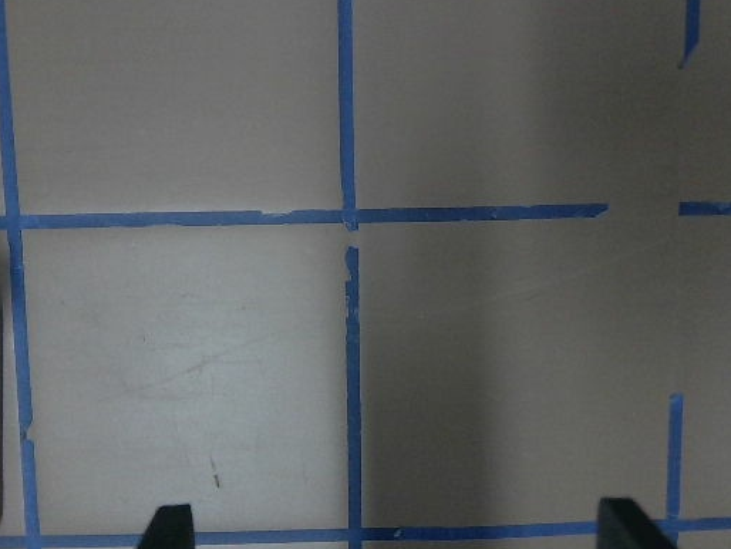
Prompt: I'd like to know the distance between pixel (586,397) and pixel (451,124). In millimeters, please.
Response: Somewhere around 224 mm.

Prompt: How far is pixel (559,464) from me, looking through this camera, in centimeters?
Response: About 49.8 cm from the camera.

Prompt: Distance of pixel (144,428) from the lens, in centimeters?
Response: It's 47.9 cm away.

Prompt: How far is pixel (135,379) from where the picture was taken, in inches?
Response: Estimated at 18.7 in.

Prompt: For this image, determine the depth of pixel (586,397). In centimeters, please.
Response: Approximately 49.4 cm.

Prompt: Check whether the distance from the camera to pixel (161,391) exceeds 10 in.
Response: yep

